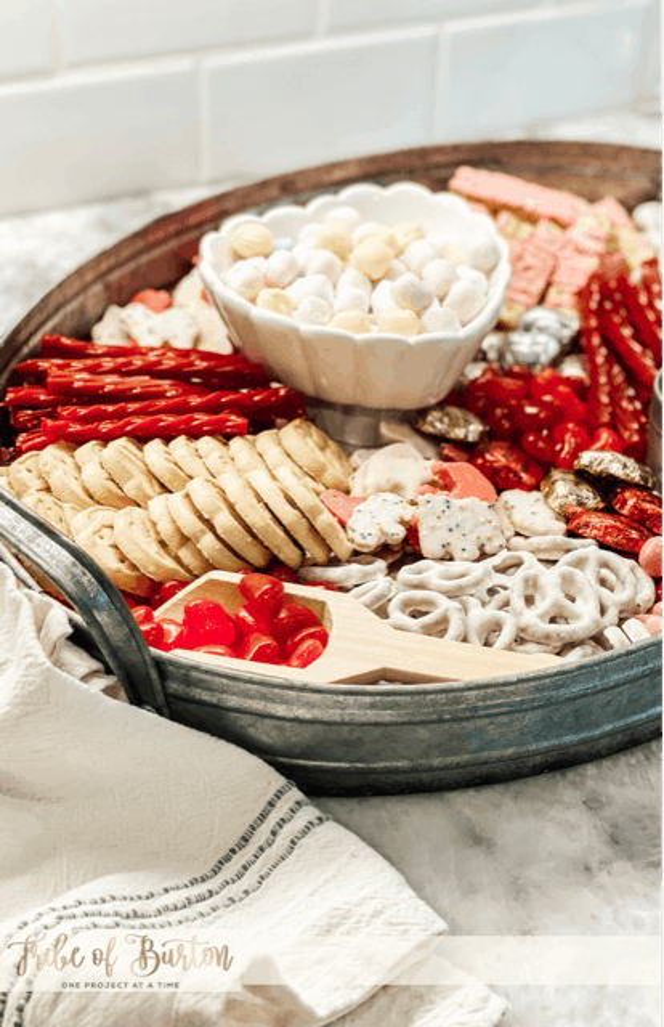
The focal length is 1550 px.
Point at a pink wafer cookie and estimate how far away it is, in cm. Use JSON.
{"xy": [517, 194], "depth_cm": 89.1}
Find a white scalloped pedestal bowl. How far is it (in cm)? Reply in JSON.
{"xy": [339, 349], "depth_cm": 71.9}
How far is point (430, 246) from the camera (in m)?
0.768
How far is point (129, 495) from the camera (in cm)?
68.8
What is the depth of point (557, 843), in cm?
61.8
